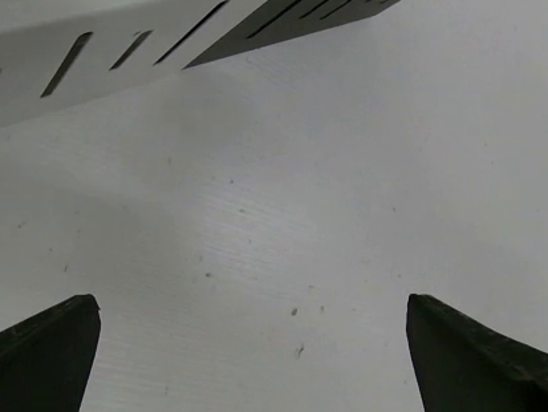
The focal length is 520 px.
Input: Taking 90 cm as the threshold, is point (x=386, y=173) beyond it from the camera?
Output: no
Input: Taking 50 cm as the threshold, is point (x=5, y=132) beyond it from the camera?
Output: no
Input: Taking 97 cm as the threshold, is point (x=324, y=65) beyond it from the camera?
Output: no
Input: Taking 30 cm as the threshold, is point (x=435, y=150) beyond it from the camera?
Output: yes
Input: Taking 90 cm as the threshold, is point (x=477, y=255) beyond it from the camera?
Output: no
